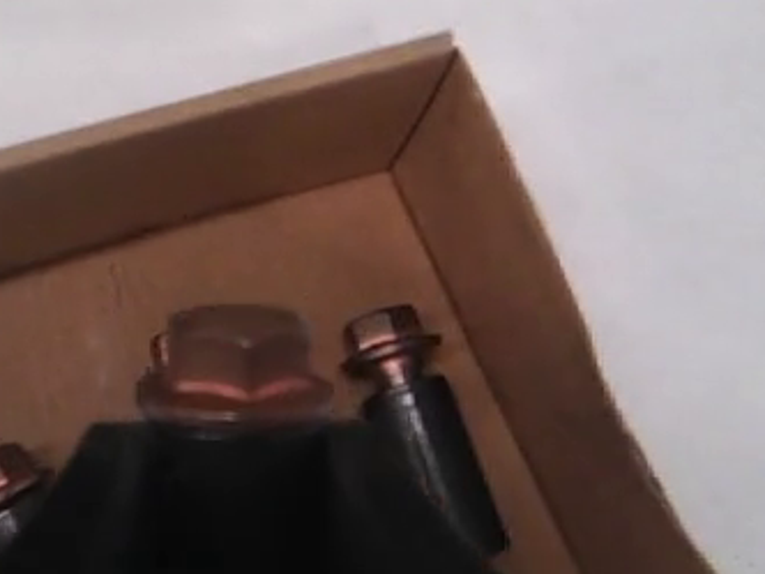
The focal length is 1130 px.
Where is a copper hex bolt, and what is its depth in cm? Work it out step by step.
Location: (231, 365)
Endpoints: (153, 365), (309, 365)
Size in pixels = 309 - 153 = 156 px
Physical size ≈ 1.6 cm
Depth = focal length * physical size / size in pixels = 1130 * 1.6 / 156 = 11.6 cm
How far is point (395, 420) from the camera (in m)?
0.27
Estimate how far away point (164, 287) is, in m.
0.29
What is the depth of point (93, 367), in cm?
28.1
